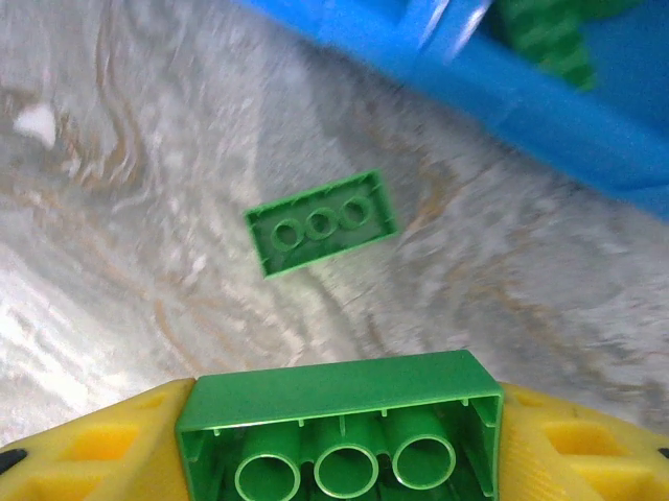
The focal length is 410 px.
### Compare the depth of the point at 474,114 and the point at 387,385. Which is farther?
The point at 474,114.

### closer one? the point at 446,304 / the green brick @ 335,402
Closer: the green brick @ 335,402

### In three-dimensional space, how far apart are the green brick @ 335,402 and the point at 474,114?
I get 0.147 metres.

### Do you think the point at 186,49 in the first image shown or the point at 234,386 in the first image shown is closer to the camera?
The point at 234,386 in the first image shown is closer.

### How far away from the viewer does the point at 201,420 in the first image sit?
Maybe 0.077 metres.

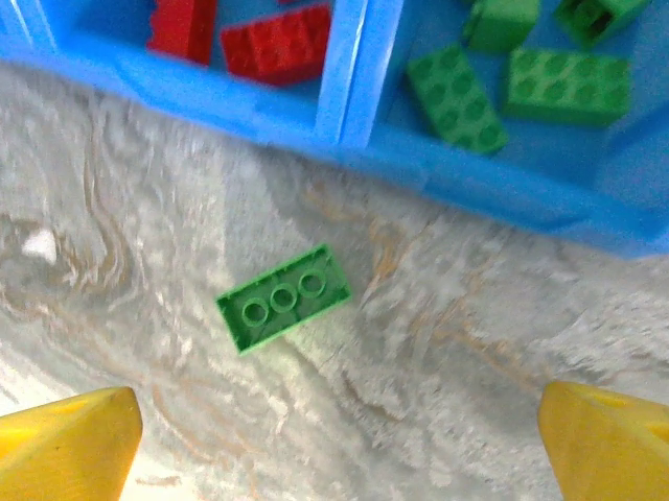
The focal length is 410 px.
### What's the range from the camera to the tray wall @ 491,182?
Depth: 0.177 metres.

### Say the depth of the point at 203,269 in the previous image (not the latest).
That's 0.201 metres.

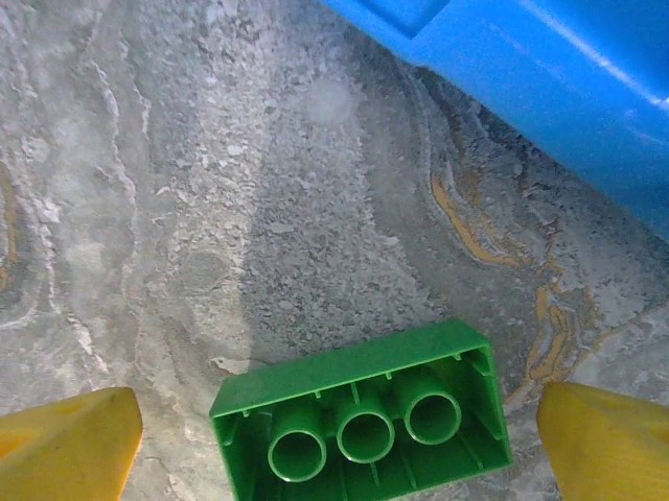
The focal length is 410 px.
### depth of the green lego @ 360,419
The depth is 0.099 metres.

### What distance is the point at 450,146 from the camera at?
The depth is 0.109 metres.

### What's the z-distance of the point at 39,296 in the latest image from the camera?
About 0.104 metres.

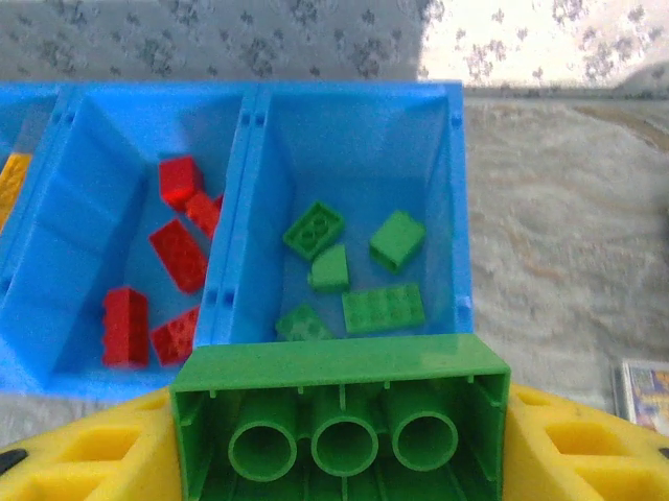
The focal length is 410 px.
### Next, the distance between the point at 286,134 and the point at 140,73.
Just about 0.243 metres.

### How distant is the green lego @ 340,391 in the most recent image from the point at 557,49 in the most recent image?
My estimate is 0.436 metres.

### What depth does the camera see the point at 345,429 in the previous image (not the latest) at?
Maybe 0.096 metres.

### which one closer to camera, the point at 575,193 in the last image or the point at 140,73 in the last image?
The point at 575,193 in the last image, it seems.

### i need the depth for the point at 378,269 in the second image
Somewhere near 0.230 metres.

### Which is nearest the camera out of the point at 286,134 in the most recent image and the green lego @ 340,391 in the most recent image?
It looks like the green lego @ 340,391 in the most recent image is nearer.

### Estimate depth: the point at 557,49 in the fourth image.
Approximately 0.390 metres.

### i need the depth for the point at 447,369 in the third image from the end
Roughly 0.221 metres.

